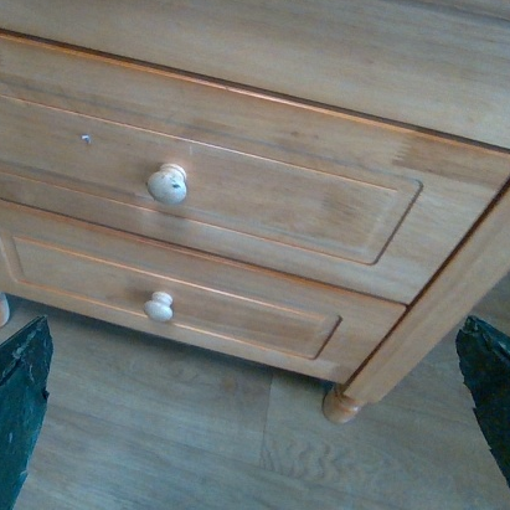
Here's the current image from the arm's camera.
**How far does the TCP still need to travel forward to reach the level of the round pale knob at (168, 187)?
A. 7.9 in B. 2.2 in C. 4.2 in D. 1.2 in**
A

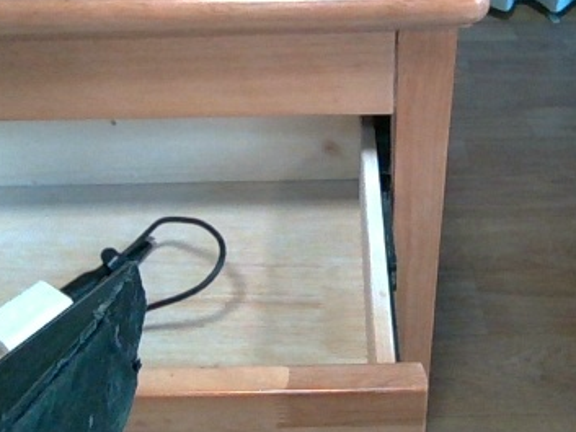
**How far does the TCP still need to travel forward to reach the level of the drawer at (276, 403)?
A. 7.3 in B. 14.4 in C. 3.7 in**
C

